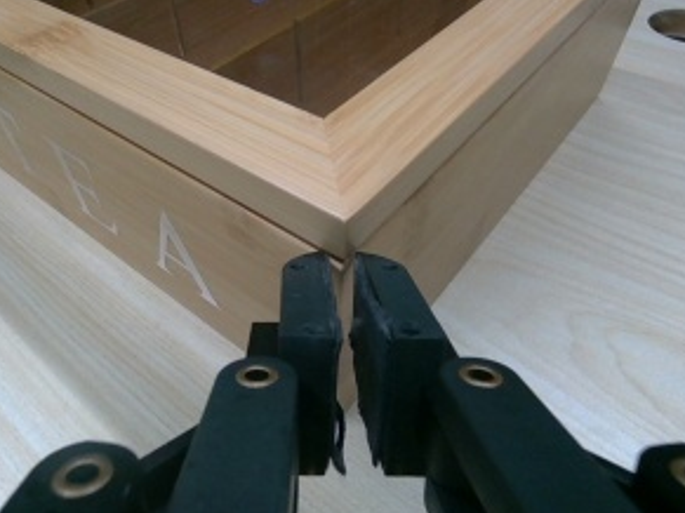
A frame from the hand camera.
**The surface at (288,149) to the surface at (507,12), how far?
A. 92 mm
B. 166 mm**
A

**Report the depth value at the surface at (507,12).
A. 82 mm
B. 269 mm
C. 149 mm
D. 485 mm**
C

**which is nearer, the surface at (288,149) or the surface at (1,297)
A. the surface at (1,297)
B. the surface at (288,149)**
B

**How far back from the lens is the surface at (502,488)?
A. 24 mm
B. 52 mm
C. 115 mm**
B

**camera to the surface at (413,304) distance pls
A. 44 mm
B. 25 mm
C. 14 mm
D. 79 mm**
D

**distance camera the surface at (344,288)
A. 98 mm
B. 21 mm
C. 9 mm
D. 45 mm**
A

